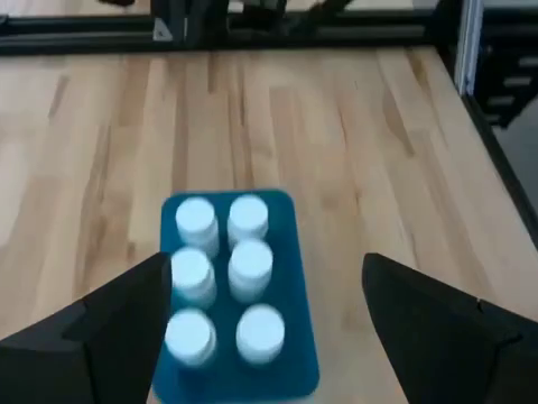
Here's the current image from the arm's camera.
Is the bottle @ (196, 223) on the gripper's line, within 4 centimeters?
nope

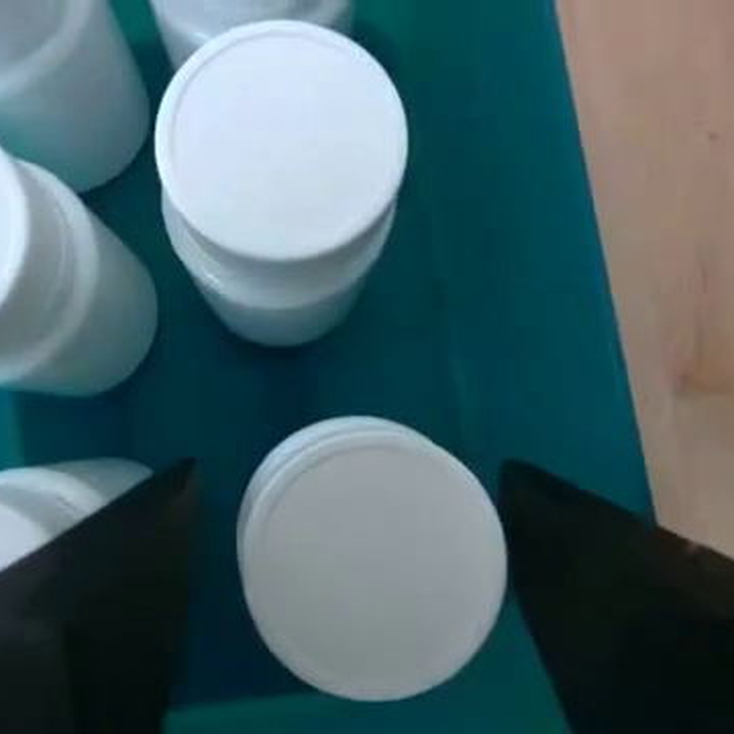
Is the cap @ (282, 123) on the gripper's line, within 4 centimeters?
nope

